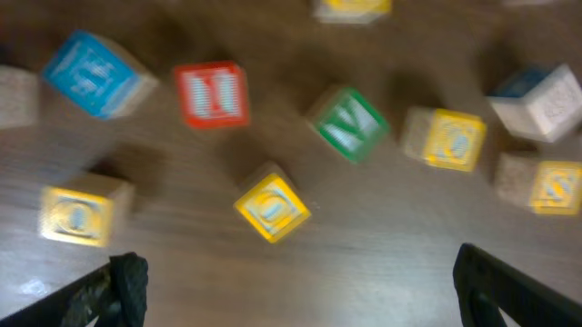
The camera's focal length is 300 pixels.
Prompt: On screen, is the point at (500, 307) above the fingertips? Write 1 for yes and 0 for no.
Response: 0

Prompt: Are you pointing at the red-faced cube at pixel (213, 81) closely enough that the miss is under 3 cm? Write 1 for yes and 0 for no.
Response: 0

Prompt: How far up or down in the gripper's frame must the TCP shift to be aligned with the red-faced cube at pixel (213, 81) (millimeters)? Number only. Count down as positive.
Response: -44

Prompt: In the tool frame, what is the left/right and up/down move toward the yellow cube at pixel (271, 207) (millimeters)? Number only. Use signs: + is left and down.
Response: (+10, +24)

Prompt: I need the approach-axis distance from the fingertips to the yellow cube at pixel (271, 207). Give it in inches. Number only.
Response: 2.7

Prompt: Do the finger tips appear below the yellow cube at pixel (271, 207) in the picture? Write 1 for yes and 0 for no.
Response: 1

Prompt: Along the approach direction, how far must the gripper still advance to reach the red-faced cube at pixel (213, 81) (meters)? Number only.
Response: 0.082

